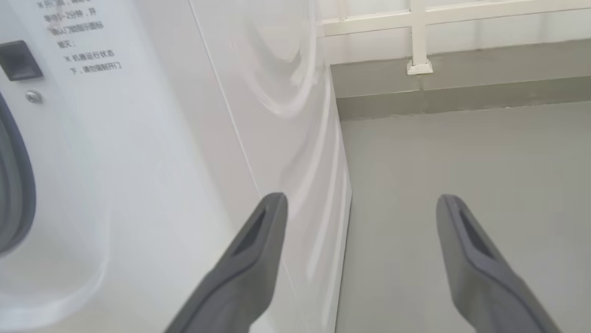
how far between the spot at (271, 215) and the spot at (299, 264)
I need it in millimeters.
325 mm.

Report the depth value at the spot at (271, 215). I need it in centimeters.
10.2 cm.

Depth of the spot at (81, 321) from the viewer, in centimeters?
37.3 cm.

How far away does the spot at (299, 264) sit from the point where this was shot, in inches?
16.2 in.

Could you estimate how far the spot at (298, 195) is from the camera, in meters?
0.433 m.

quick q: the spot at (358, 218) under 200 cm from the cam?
Yes.

